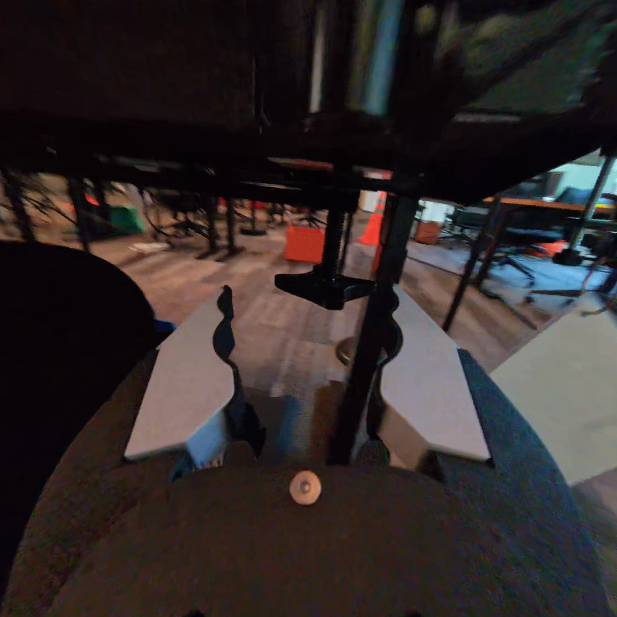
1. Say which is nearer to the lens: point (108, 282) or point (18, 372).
Point (18, 372).
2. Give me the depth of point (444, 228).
4963 mm.
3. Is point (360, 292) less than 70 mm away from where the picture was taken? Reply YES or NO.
NO.
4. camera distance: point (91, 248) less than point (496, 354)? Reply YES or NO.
NO.
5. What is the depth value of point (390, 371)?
79 mm.
